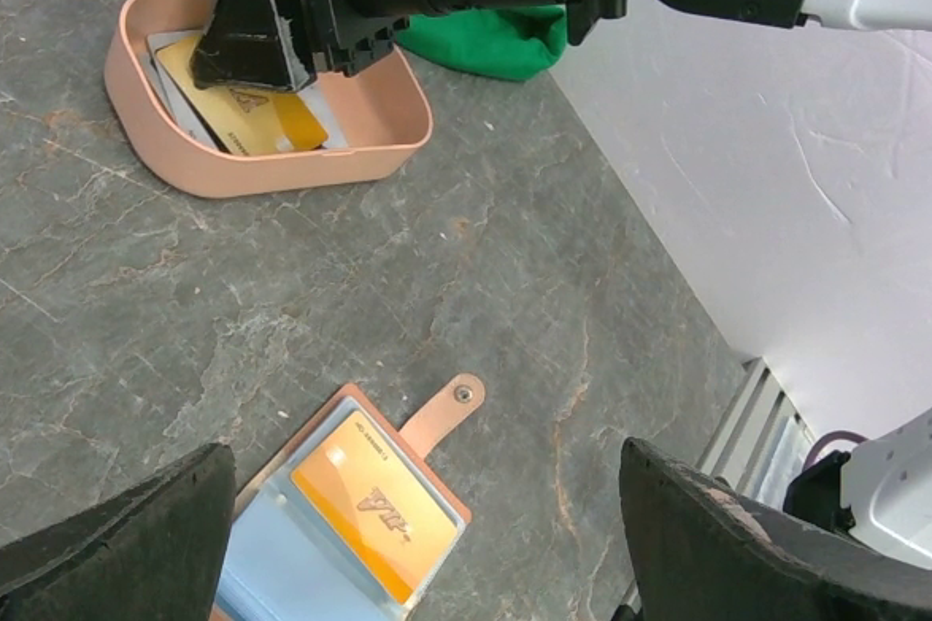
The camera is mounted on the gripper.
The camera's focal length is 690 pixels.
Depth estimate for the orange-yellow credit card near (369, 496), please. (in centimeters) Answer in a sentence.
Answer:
In camera coordinates, the orange-yellow credit card near (369, 496) has a depth of 34.0cm.
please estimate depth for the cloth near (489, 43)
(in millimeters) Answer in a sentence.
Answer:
The camera sees the cloth near (489, 43) at a depth of 565mm.
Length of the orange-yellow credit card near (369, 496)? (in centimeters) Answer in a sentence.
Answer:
The physical length of the orange-yellow credit card near (369, 496) comes to roughly 8.6cm.
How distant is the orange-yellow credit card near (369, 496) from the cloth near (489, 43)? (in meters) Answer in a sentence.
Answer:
The orange-yellow credit card near (369, 496) lies at a distance from the cloth near (489, 43) of about 0.409m.
